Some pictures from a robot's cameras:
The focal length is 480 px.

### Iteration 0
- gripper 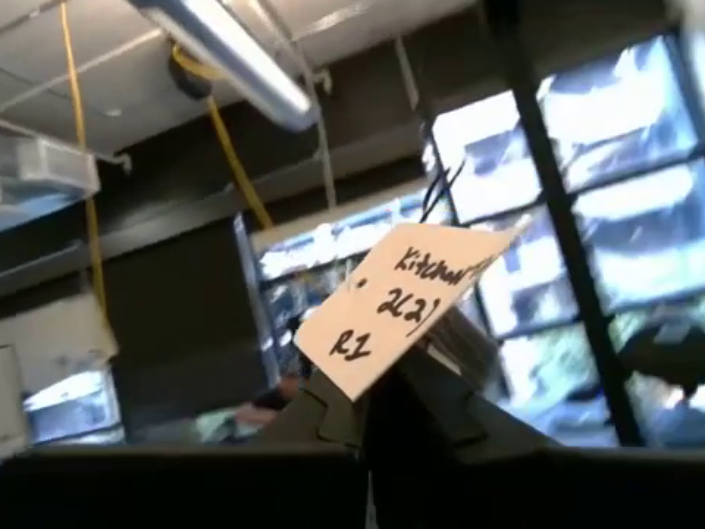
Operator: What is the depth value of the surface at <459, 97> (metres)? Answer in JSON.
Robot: {"answer_m": 3.14}
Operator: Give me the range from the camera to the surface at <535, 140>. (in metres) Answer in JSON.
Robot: {"answer_m": 0.69}

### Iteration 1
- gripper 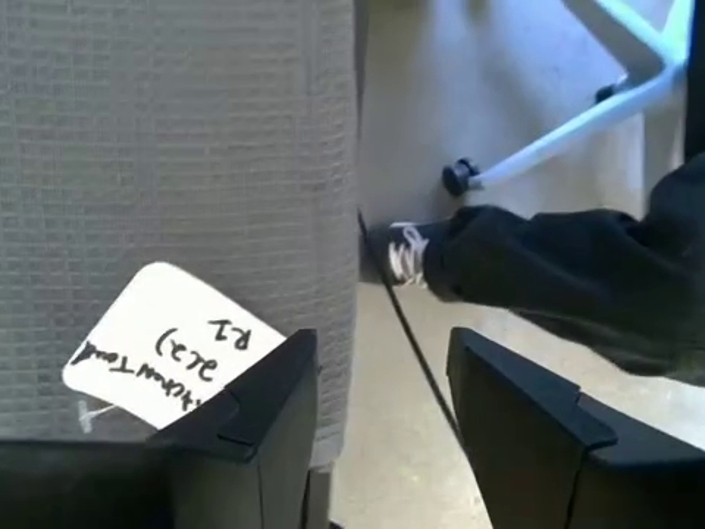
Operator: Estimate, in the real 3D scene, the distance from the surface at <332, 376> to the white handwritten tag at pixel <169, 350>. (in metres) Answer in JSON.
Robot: {"answer_m": 0.05}
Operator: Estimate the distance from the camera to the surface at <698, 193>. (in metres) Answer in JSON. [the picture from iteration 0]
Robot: {"answer_m": 2.95}
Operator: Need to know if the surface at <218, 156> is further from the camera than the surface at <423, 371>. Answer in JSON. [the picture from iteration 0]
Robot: {"answer": true}
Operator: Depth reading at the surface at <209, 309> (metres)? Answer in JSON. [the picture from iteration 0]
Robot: {"answer_m": 3.48}
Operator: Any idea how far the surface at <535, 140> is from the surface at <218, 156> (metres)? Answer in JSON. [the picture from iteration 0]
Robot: {"answer_m": 3.07}
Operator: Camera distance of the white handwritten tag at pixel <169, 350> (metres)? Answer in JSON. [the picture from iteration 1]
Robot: {"answer_m": 0.12}
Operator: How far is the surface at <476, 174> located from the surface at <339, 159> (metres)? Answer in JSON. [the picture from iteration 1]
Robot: {"answer_m": 0.85}
